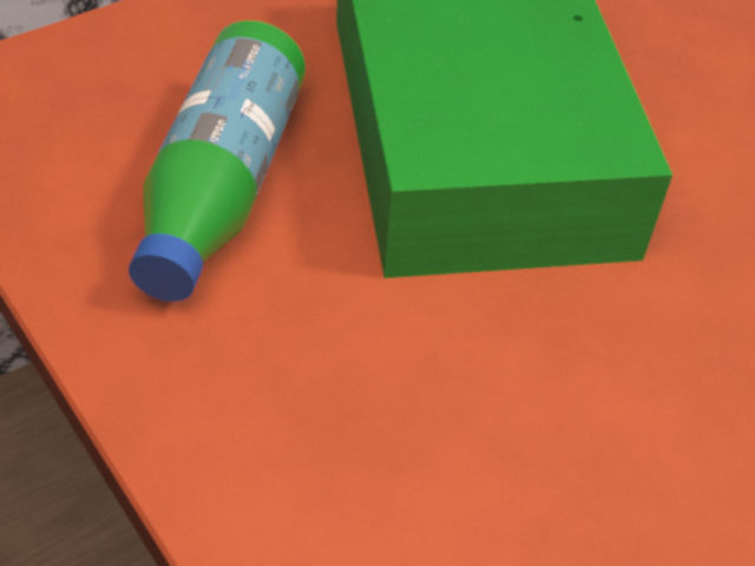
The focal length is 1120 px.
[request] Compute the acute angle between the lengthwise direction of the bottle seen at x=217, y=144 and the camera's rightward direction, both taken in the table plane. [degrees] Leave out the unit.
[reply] 78
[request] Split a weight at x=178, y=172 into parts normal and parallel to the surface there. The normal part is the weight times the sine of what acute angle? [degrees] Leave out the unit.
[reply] 66
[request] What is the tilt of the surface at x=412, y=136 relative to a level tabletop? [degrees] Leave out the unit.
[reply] 0
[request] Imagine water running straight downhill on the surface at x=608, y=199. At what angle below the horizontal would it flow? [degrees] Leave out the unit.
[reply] 90
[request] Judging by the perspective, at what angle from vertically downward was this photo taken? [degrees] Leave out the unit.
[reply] 41
